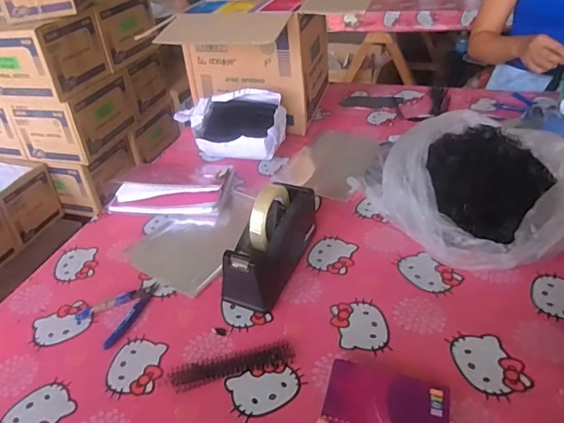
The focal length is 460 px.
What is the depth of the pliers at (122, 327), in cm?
68.1
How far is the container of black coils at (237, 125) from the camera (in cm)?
102.8
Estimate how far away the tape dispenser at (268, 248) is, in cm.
69.9
